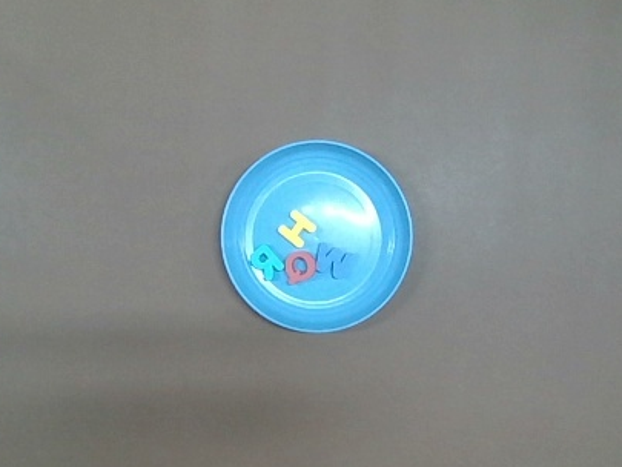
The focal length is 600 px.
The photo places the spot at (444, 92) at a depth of 63.9 centimetres.
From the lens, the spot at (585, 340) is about 62.9 centimetres away.
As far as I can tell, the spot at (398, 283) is 61.1 centimetres from the camera.
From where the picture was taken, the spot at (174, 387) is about 63.8 centimetres away.
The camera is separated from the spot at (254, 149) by 64.2 centimetres.
